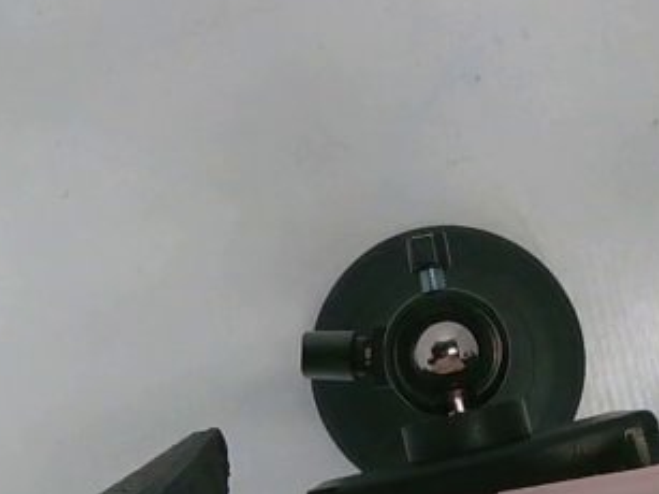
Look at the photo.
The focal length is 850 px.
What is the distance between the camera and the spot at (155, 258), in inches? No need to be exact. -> 15 inches.
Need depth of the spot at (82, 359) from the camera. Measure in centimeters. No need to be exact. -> 38 centimeters.
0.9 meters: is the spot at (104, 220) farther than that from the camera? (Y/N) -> N.
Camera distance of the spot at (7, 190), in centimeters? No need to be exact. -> 40 centimeters.
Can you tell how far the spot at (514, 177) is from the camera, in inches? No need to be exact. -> 14 inches.
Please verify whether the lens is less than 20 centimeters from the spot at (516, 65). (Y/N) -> N.
